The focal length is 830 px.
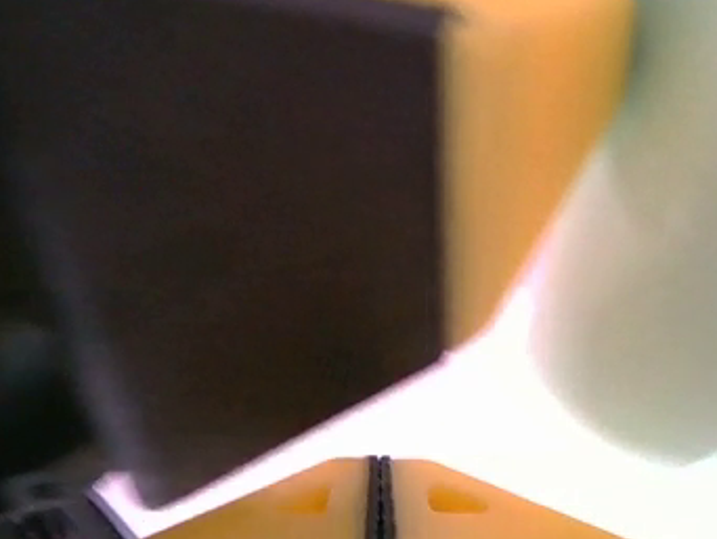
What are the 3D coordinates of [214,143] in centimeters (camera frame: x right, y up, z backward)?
(-1.0, 0.9, -5.8)

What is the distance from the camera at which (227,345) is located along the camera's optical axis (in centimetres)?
7.2

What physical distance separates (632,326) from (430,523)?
44 mm

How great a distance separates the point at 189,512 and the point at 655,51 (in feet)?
0.64

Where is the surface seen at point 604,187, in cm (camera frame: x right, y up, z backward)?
(3.1, 1.0, -10.2)

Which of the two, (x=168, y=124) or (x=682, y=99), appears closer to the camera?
(x=168, y=124)

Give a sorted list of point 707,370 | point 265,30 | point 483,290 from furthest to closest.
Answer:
point 707,370
point 483,290
point 265,30

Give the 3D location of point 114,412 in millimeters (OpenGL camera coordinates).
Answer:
(-21, -12, -74)

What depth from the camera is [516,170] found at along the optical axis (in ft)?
0.23

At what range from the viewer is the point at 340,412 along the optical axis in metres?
0.08

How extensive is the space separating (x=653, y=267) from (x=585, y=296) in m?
0.01

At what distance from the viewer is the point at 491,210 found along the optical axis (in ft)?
0.23

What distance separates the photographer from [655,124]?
0.305 ft

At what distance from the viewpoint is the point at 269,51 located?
0.179 ft

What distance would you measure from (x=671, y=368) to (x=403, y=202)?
5.4 cm

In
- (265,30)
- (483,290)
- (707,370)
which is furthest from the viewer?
(707,370)

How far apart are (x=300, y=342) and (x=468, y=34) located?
0.101 feet

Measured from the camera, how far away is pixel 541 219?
83 mm

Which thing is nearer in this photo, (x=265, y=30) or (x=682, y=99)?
(x=265, y=30)

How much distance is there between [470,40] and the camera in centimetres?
5.9

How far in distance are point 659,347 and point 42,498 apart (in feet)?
0.24

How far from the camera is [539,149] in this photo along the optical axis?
7.5cm

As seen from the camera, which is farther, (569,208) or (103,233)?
(569,208)
